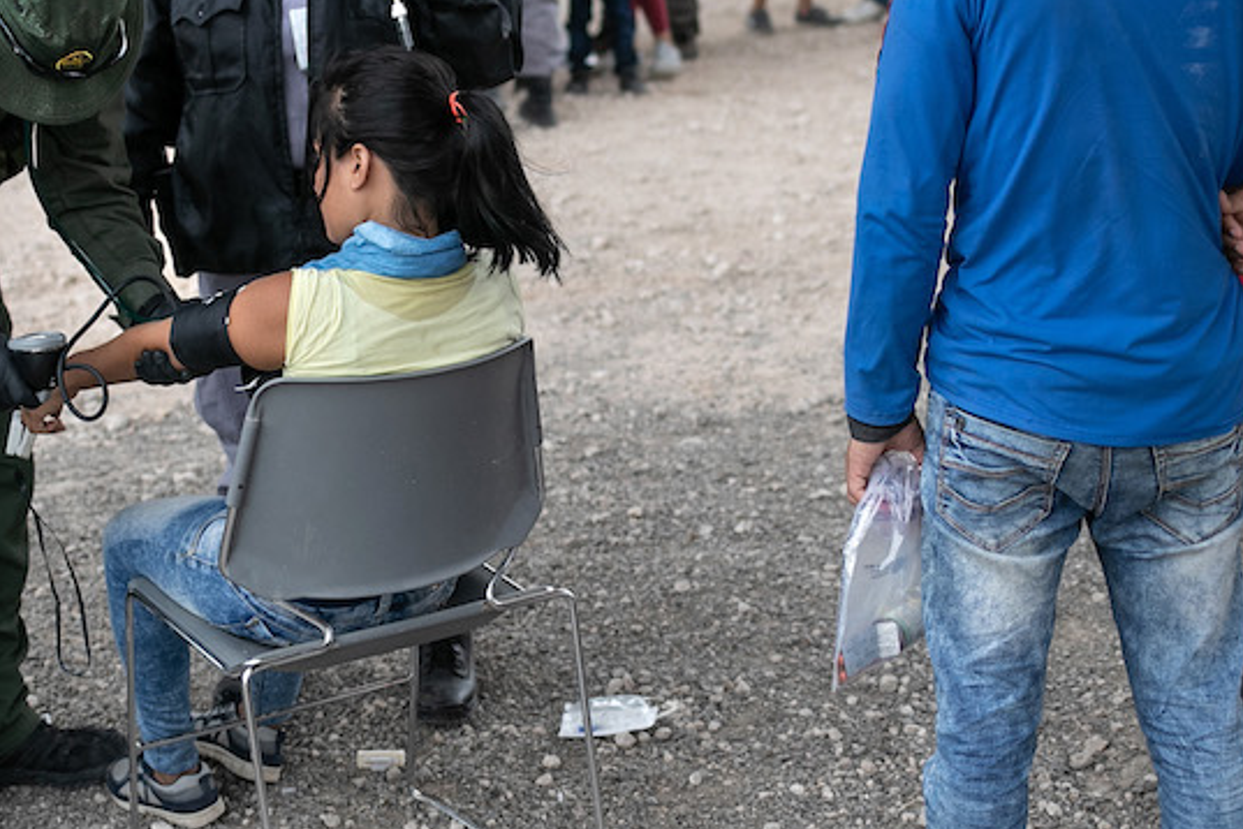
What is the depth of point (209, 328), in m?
3.076
